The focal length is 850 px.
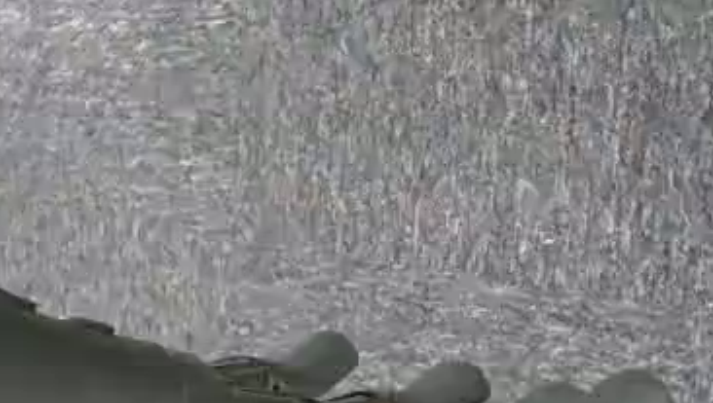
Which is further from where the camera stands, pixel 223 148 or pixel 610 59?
pixel 223 148

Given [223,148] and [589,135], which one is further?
[223,148]

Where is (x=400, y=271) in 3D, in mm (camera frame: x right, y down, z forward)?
(37, 57, 685)

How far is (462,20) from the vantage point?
63.6cm

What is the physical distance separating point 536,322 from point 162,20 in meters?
0.450

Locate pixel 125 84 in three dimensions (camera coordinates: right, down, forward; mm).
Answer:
(-221, -114, 841)

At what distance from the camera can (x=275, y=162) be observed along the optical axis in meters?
0.746

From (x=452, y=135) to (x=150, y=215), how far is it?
0.337 metres

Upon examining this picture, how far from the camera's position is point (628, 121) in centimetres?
57.1

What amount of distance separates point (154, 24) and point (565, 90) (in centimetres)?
41.3

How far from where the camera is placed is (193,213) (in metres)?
0.806

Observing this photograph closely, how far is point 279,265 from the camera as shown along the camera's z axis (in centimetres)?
75.3

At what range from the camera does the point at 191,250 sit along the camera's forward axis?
0.811 m

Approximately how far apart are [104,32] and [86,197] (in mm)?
167

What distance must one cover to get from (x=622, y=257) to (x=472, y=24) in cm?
20.7

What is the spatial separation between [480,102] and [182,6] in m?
0.317

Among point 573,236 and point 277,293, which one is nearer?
point 573,236

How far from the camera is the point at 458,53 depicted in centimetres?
63.9

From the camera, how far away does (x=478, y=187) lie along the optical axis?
63.9 cm

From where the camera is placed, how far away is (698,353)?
55.5 centimetres

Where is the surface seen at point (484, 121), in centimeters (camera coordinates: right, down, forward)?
(9.8, -6.1, 63.2)
